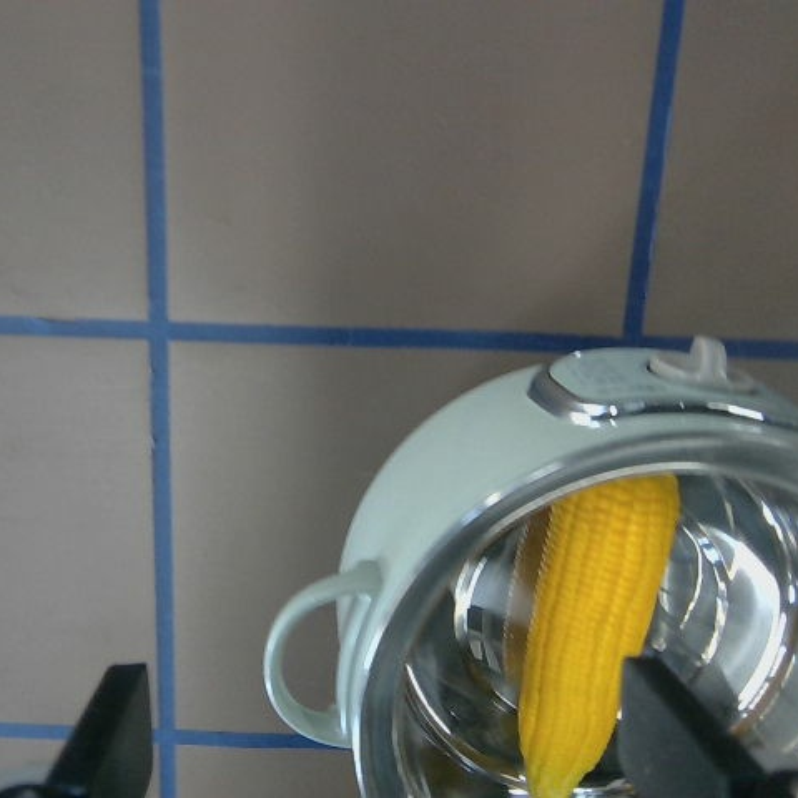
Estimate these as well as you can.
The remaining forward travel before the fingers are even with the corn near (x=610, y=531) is 0.148 m.
